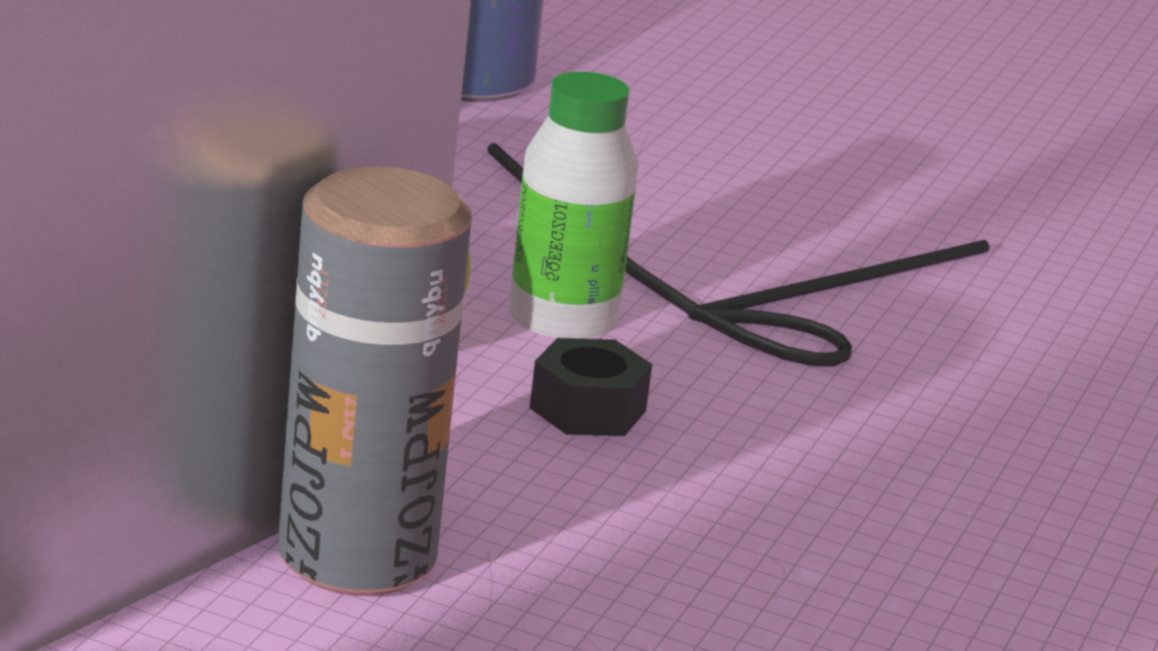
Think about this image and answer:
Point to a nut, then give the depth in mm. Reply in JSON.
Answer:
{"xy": [590, 386], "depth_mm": 1046}

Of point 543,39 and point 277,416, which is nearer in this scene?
point 277,416

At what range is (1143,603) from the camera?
99.2 cm

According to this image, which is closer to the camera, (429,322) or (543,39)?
(429,322)

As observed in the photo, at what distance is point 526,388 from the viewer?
1.083 meters

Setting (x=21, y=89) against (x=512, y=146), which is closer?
(x=21, y=89)

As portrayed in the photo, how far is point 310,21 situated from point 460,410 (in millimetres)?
219

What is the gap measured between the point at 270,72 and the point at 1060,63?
67.1 centimetres

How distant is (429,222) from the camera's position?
2.910 ft

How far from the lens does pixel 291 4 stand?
0.877m

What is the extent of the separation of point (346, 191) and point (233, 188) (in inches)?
1.43

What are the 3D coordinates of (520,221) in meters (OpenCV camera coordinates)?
(-0.023, -0.040, 1.118)

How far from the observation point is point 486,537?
38.71 inches

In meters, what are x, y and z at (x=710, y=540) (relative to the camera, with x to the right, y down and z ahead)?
(0.046, 0.075, 0.998)

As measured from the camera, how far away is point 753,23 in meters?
1.460

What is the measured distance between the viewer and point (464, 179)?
1.249 meters

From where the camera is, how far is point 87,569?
899mm

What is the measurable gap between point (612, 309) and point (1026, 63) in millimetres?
407
